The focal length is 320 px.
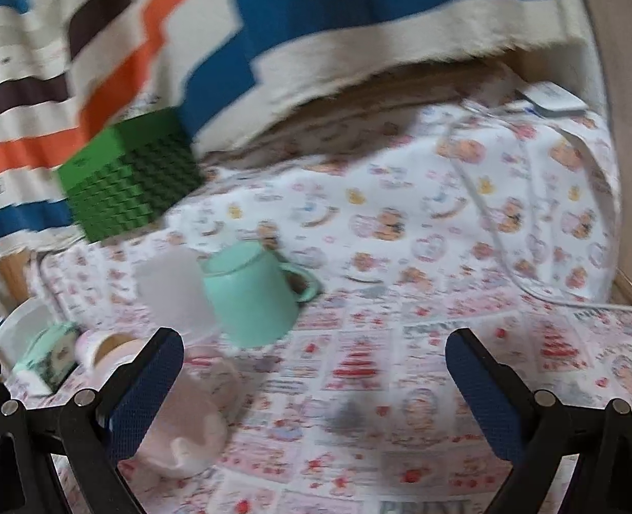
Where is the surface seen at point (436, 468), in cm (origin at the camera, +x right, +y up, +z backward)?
(7.5, -13.4, -15.6)

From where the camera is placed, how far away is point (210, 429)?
20.6 centimetres

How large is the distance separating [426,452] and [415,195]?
0.22 m

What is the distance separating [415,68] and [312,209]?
0.25 metres

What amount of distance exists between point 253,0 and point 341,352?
1.006ft

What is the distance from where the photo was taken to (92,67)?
0.32 m

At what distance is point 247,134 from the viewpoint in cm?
32.9

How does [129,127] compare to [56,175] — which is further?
[56,175]

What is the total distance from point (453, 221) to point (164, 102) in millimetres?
416

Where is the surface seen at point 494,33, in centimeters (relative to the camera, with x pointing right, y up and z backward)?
(15.9, 19.4, -19.2)

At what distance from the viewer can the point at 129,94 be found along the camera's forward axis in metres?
0.39

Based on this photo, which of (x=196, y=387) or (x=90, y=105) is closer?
(x=196, y=387)

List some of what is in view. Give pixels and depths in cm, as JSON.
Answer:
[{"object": "pink cup", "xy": [197, 417], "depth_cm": 19.7}]

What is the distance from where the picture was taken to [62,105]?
1.296ft

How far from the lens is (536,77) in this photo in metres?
0.28

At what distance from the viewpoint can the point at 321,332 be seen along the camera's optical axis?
0.32 m

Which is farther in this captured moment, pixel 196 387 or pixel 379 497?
pixel 196 387

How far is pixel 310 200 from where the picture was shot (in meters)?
0.32
